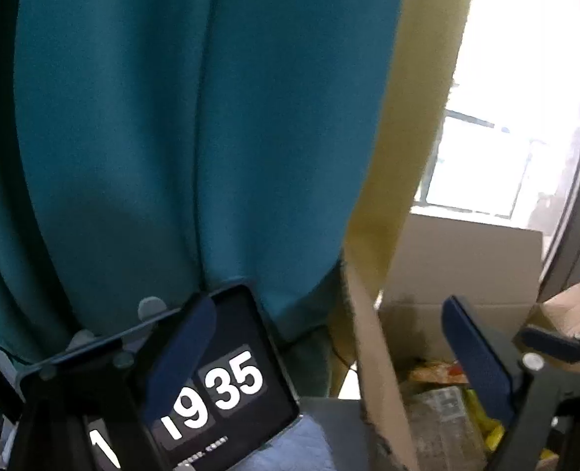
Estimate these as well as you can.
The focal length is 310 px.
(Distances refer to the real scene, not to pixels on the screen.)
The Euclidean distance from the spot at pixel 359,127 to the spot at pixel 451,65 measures 97 mm.
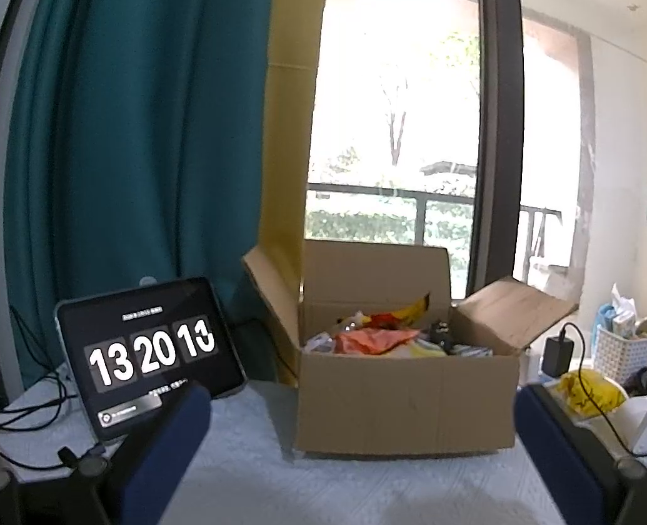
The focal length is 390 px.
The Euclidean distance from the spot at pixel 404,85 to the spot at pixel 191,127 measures 485 mm.
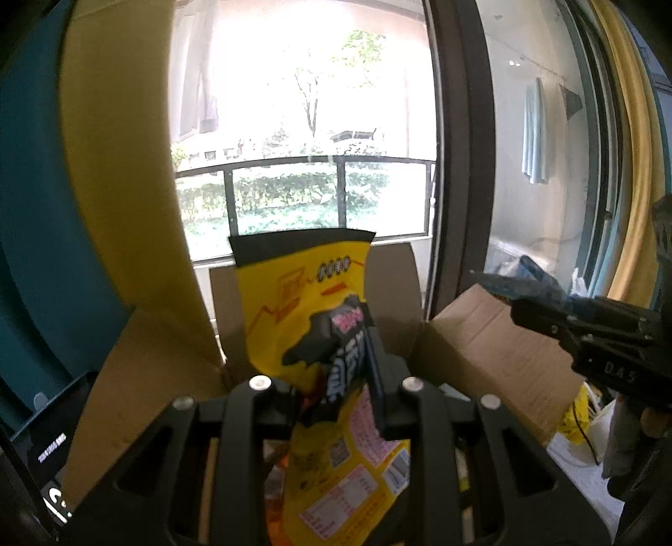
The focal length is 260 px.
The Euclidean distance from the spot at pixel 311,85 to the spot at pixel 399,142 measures 811 mm.
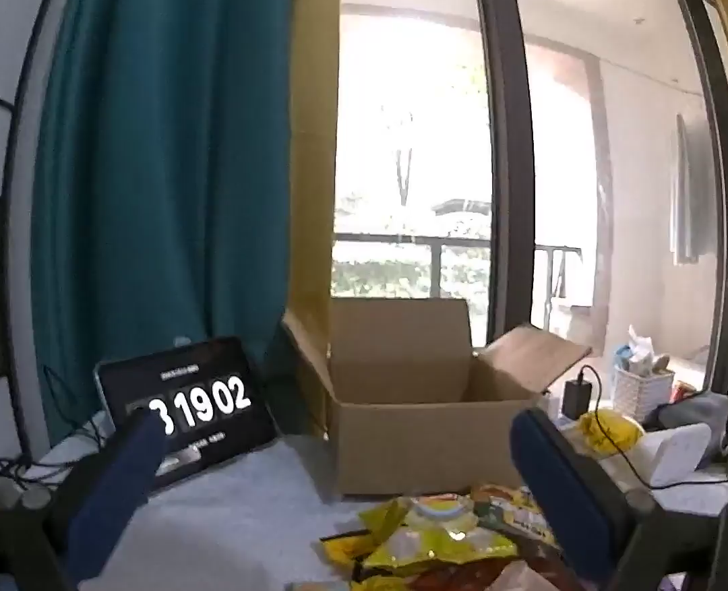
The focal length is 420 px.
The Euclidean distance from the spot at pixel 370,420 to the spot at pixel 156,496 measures 284 mm.
